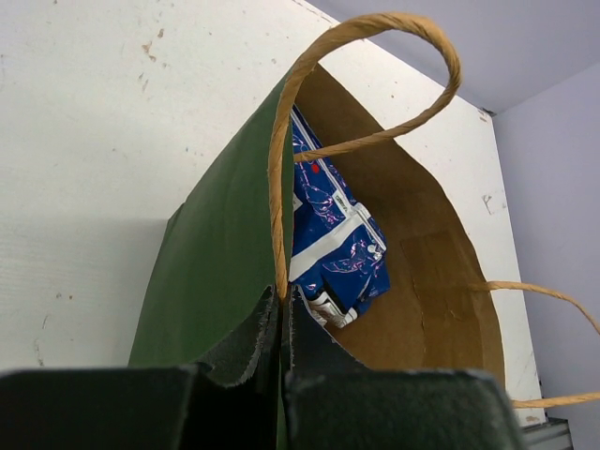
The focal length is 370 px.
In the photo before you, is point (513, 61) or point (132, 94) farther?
point (513, 61)

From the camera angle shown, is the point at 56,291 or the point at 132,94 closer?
the point at 56,291

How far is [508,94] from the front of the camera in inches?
35.24

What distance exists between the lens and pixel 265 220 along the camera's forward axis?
0.495 feet

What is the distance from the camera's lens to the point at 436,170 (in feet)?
2.362

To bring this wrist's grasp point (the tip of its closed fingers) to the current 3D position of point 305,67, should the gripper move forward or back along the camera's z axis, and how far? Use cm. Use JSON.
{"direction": "back", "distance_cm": 3.2}

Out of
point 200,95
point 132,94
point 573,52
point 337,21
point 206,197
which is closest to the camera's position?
point 206,197

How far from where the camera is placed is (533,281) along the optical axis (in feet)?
2.694

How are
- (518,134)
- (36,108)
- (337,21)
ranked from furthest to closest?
(518,134), (337,21), (36,108)

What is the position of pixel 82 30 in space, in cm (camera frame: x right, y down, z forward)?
(-24.3, -21.4, 39.1)

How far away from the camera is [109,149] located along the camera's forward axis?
1.225 ft

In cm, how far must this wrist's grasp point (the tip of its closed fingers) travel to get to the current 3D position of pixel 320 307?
7.3

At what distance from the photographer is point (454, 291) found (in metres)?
0.242

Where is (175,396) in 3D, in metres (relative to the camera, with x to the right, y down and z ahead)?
(-0.011, 0.015, 0.031)

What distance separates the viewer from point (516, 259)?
81.3cm

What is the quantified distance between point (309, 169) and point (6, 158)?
0.292m

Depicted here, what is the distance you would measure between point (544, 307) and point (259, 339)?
2.951 feet

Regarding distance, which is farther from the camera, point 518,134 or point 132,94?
point 518,134

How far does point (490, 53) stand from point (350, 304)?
2.556 ft

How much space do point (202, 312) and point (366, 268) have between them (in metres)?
0.100

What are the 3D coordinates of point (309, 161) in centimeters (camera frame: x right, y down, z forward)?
(0.2, -3.8, 21.0)

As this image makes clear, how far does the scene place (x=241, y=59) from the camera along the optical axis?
0.510 m

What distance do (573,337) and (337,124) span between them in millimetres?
802

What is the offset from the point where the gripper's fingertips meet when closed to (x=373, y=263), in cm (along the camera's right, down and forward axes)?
(5.0, -0.2, 8.0)

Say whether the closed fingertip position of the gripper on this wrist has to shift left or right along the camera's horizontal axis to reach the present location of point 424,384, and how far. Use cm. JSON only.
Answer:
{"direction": "right", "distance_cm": 1.9}

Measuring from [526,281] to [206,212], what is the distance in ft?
2.801

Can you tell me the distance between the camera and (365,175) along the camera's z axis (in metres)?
0.241
